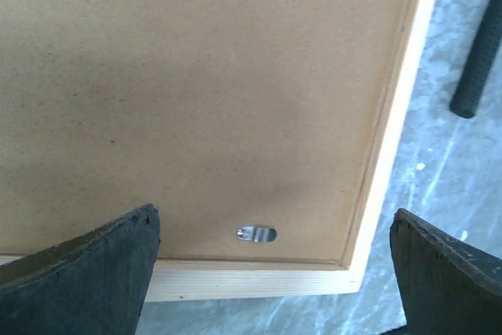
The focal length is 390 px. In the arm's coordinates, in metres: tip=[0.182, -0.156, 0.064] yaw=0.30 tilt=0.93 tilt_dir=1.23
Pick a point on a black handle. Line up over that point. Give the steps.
Black handle: at (486, 42)
Going straight down, the gripper lands at: (216, 189)
Offset right in the picture ≈ 0.225 m
Offset up in the picture ≈ 0.084 m
Picture right, in the arm's axes = (cos(yaw), sin(yaw)) = (cos(0.30), sin(0.30)) = (0.955, 0.296)
Picture up, in the arm's axes = (-sin(yaw), cos(yaw)) = (-0.296, 0.955)
Move = offset right × picture right + offset up × picture up = 0.225 × (0.955, 0.296) + 0.084 × (-0.296, 0.955) = (0.190, 0.147) m
New position = tip + move = (0.182, -0.156) + (0.190, 0.147) = (0.372, -0.009) m
Length of the move = √(0.190² + 0.147²) = 0.240 m
Already lined up (within 0.02 m)? 0.240 ≥ 0.02, so no
